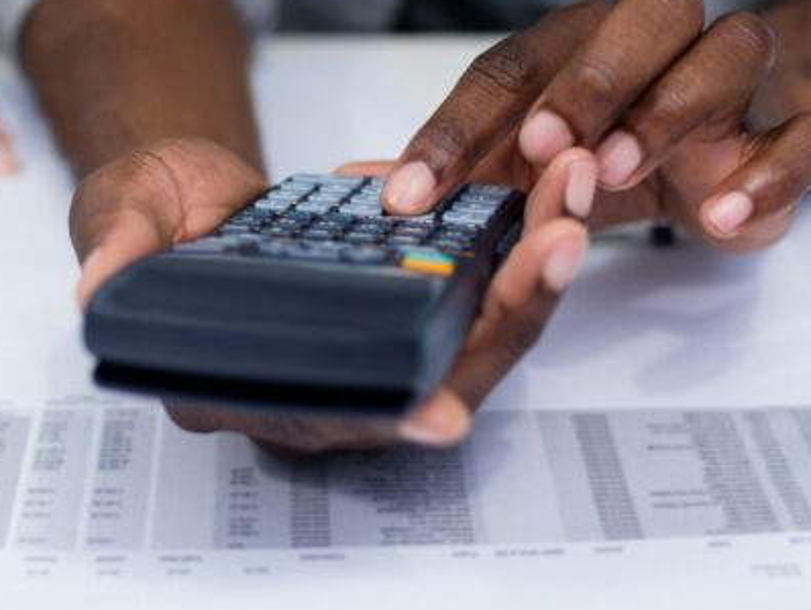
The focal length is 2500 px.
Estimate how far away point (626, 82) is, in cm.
62.7
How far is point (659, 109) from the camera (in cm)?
63.5
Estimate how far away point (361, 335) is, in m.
0.536
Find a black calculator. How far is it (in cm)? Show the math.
Position in the image: (306, 298)
Edges: (90, 347), (510, 245)
Span in the image = sqrt((510 - 90)**2 + (347 - 245)**2) = 432 px
Real span ~ 9.5 cm
Depth = focal length * real span / span in the image = 2500 * 9.5 / 432 = 55.0 cm
